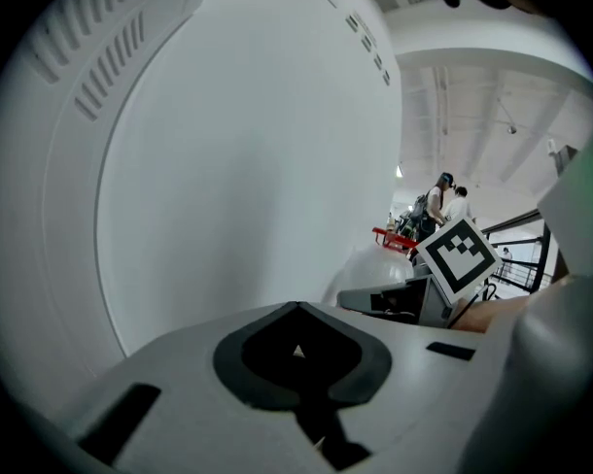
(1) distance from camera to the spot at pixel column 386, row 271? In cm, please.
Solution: Roughly 39.9 cm from the viewpoint.
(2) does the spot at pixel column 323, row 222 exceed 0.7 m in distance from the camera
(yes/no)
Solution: No.
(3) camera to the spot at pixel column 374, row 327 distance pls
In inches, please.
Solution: Roughly 2.6 in from the viewpoint.
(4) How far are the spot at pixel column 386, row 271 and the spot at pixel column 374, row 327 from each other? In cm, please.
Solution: Somewhere around 41.0 cm.
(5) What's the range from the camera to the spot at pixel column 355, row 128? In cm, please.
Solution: Roughly 42.5 cm.
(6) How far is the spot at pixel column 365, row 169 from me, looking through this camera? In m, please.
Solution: Depth: 0.532 m.
